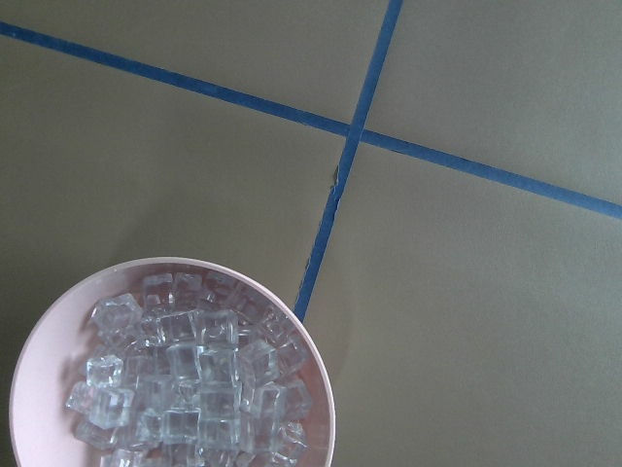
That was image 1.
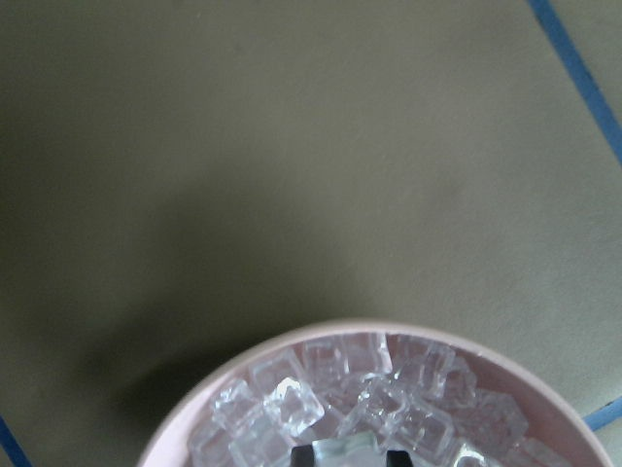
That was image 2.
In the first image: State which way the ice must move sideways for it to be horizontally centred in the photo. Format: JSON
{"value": "right"}
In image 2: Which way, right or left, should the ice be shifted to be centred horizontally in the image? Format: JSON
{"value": "left"}
